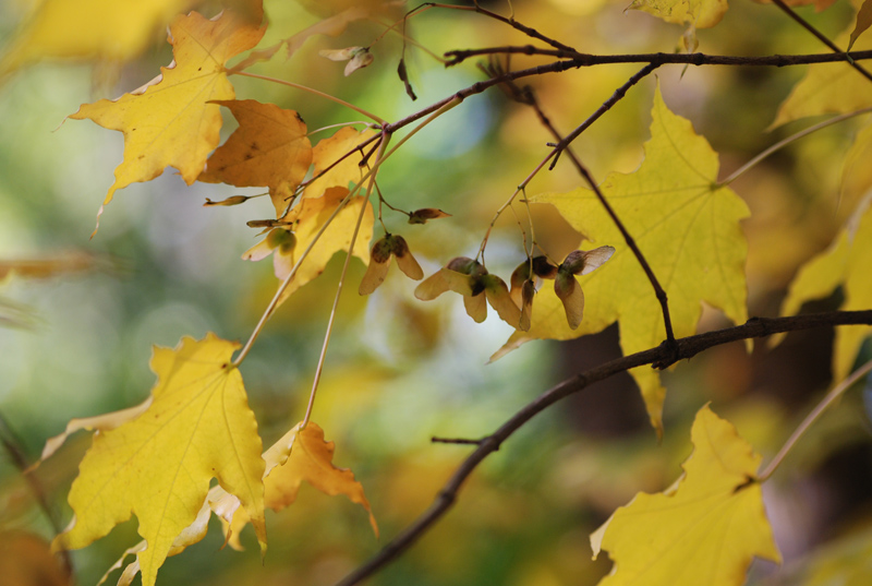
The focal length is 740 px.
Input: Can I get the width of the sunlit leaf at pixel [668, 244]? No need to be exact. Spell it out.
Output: Eight centimetres
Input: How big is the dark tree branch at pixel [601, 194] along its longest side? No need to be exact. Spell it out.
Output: Eight centimetres
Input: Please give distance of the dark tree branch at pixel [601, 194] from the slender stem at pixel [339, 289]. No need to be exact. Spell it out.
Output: Eight centimetres
